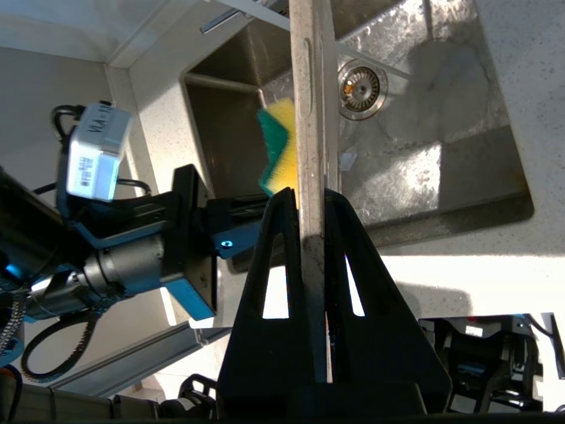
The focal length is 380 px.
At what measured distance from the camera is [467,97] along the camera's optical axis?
60.1 cm

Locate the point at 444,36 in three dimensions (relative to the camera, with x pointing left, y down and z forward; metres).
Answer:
(-0.262, -0.285, 0.615)

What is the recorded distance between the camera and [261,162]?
0.847m

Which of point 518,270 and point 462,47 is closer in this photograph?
point 518,270

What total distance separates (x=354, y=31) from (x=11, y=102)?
0.641 m

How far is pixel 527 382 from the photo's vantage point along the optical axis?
37.78 inches

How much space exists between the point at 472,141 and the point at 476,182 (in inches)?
2.61

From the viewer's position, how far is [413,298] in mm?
505

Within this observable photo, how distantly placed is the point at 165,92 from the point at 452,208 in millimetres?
592

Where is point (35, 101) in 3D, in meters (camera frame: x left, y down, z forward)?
(0.468, -0.208, 0.691)

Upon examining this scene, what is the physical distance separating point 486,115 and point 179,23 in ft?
1.811

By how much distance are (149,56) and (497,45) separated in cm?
64.7

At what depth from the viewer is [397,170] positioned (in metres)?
0.689

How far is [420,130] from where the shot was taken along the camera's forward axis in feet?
2.149

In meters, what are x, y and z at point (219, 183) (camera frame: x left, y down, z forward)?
(0.125, -0.056, 0.746)

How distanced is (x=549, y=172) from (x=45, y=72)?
2.747 feet

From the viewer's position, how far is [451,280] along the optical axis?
0.471m

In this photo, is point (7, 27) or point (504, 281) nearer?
point (504, 281)

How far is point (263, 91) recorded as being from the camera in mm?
841

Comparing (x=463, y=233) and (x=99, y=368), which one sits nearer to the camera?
(x=463, y=233)

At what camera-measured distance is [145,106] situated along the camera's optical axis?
31.75 inches
